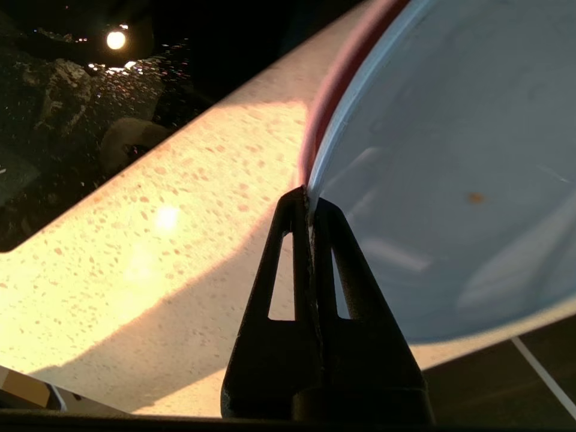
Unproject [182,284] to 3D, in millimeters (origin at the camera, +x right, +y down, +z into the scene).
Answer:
(-59, 38, 215)

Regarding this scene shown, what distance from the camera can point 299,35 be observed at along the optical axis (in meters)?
0.136

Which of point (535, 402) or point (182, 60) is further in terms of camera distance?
point (535, 402)

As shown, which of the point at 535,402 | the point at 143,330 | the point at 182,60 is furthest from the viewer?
the point at 535,402

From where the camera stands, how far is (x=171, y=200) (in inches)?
6.90

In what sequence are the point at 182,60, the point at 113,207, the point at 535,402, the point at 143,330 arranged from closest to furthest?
the point at 182,60 < the point at 113,207 < the point at 143,330 < the point at 535,402

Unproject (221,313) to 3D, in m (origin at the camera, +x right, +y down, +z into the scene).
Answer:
(-0.041, 0.060, 0.238)

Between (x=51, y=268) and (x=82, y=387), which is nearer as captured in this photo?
(x=51, y=268)

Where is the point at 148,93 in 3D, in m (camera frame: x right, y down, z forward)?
(-0.051, -0.045, 0.140)

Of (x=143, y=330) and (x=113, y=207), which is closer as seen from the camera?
(x=113, y=207)

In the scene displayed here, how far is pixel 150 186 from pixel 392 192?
10.7 centimetres

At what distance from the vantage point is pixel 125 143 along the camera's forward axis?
0.496 ft

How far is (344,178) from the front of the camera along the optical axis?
164 millimetres

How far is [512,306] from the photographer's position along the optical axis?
22.1cm

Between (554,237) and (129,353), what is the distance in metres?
0.260

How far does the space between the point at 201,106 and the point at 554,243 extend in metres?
0.189

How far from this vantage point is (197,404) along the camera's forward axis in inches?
12.42

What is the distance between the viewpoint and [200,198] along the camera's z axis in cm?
17.7

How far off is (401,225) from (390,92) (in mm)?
70

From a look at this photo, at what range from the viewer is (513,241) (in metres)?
0.208

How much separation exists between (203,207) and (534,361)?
2.503 ft

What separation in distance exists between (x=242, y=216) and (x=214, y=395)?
0.193 m

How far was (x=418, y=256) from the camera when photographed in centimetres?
20.4
